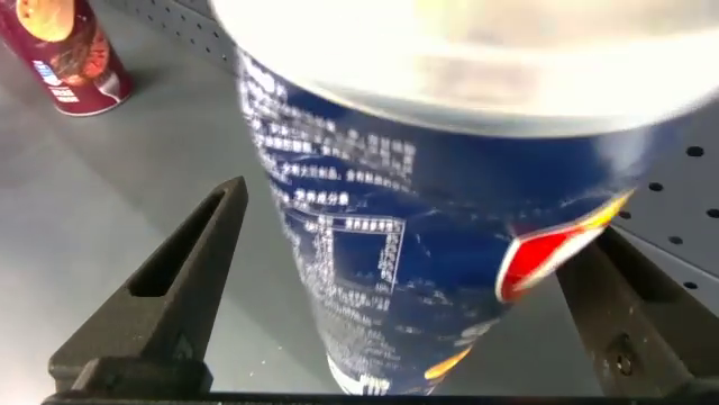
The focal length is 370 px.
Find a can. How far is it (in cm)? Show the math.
Pixel: (53, 34)
Endpoints: (31, 68), (101, 29)
Size in pixels = sqrt((101 - 31)^2 + (68 - 29)^2) = 80 px
Real size ≈ 5.9 cm
Depth = focal length * real size / size in pixels = 370 * 5.9 / 80 = 27.3 cm
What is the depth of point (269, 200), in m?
0.276
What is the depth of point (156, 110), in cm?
33.3
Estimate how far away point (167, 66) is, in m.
0.373
